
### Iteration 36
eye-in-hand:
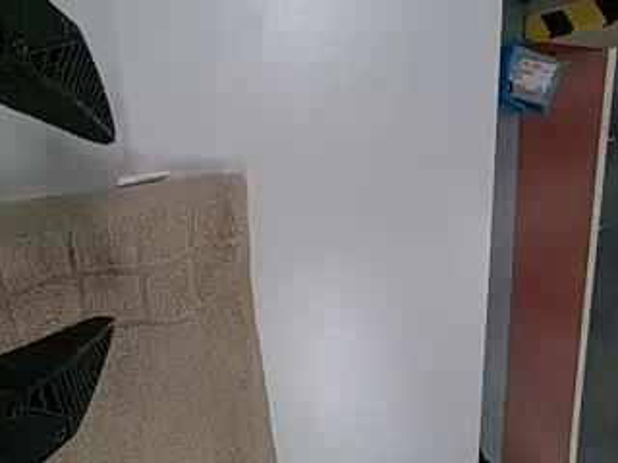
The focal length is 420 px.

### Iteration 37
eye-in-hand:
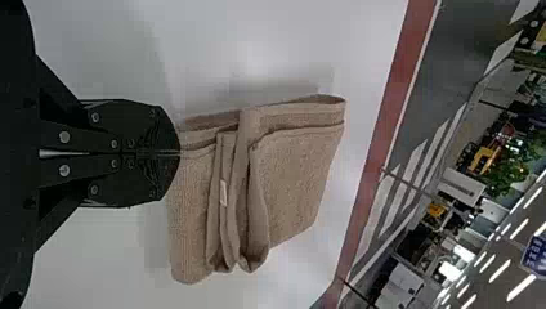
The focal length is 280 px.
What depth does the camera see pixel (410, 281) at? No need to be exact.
7489 mm

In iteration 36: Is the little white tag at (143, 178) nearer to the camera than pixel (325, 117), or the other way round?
the little white tag at (143, 178)

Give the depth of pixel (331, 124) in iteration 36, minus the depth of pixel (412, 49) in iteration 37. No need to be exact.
-2227 mm

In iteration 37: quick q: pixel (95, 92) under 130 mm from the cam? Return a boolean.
false

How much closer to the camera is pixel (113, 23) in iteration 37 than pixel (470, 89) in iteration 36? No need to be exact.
184 mm

